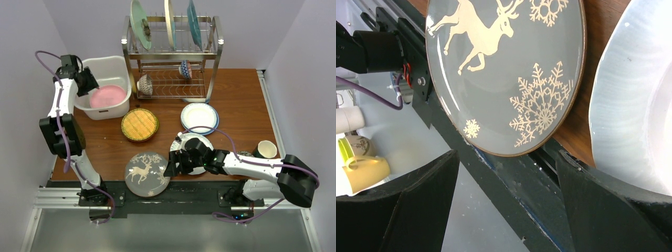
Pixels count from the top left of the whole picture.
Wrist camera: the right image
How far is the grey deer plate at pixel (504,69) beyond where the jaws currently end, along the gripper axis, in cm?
10.0 centimetres.
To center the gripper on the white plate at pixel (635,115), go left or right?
Right.
